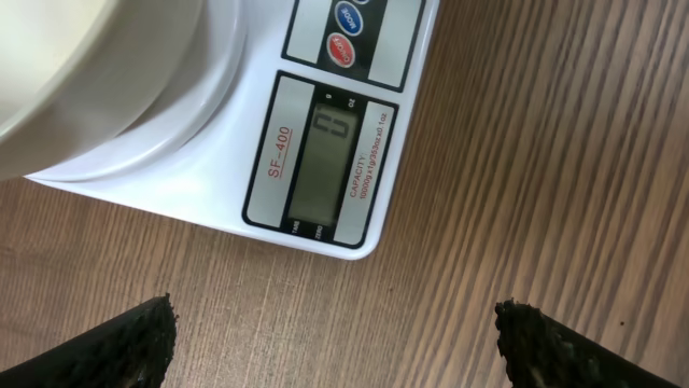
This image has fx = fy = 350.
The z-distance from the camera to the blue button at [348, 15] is 15.2 cm.
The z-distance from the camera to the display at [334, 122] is 15.4 cm.
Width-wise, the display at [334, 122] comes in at 2.0 cm.
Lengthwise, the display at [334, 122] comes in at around 5.1 cm.
